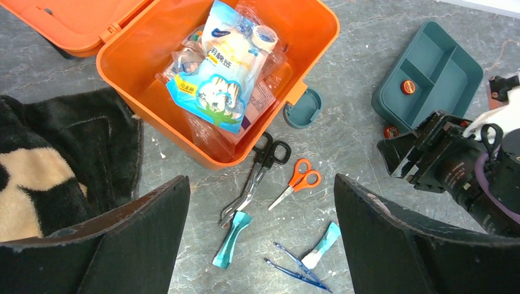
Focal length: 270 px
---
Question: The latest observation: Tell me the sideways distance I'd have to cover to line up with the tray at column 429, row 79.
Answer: right by 289 mm

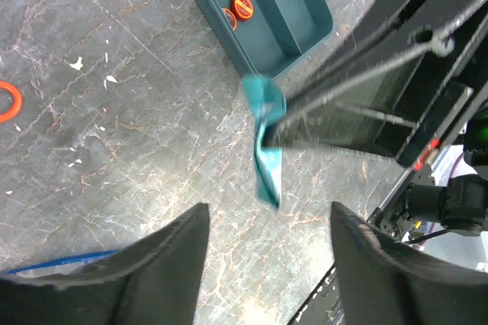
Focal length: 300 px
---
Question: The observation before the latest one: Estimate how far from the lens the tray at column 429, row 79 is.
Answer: 454 mm

